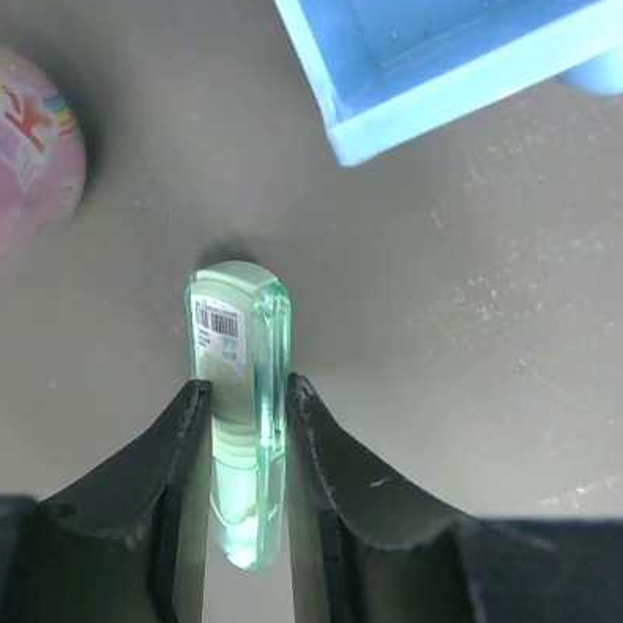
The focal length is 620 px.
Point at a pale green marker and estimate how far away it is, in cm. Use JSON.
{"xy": [237, 300], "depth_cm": 13.3}
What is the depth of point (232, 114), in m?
0.14
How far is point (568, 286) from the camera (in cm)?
13.7
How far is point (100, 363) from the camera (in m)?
0.17
